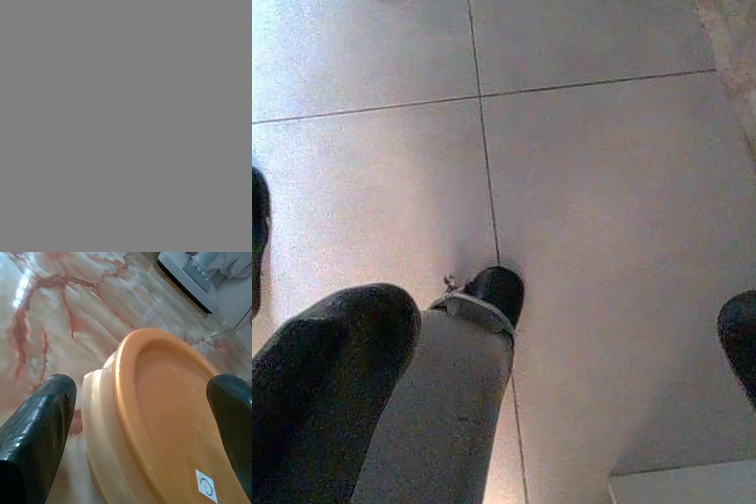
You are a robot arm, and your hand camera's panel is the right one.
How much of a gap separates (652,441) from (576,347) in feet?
0.490

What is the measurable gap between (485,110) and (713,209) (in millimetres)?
299

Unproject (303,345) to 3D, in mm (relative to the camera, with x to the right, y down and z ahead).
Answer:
(-28, 13, 73)

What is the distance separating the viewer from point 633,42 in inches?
23.60

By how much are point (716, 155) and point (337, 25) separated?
0.478 metres

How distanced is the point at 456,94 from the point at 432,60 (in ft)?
0.164

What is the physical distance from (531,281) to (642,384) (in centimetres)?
18.3

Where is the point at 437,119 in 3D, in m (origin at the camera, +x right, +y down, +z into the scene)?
(-0.079, -0.156, 0.606)

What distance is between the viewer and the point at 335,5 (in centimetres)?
60.5

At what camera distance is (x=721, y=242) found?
604 millimetres

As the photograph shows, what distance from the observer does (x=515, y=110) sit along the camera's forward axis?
1.981 ft

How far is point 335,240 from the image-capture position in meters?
0.613

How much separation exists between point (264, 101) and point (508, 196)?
31.0 centimetres

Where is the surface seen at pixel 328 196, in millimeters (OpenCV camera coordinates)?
(-209, -66, 612)

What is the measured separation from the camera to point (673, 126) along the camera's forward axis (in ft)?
1.976

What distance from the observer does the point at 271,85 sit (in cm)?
61.1

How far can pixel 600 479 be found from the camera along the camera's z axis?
24.40 inches

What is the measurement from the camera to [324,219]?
613 millimetres
